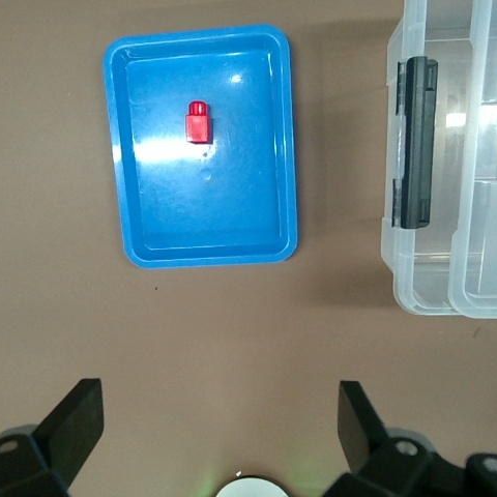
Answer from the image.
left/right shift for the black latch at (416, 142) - Right by 0.191 meters.
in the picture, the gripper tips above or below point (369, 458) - Above.
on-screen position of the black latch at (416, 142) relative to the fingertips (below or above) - Above.
